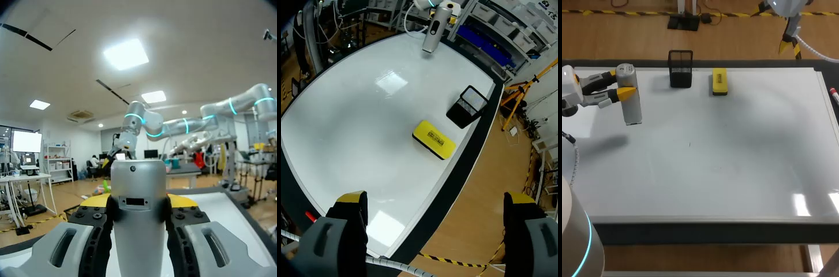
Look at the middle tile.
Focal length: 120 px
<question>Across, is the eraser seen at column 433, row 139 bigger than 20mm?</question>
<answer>yes</answer>
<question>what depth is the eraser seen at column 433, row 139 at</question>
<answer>301mm</answer>
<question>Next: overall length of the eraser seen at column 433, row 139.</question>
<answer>112mm</answer>
